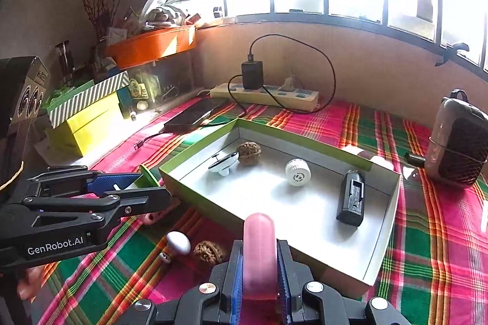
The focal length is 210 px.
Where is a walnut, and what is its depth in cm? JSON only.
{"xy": [248, 151], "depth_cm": 25.9}
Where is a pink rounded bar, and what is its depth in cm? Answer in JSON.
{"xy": [260, 240], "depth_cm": 11.0}
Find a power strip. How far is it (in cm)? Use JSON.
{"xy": [304, 100], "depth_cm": 39.8}
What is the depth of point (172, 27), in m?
0.37
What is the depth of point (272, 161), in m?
0.28
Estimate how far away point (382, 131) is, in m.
0.35
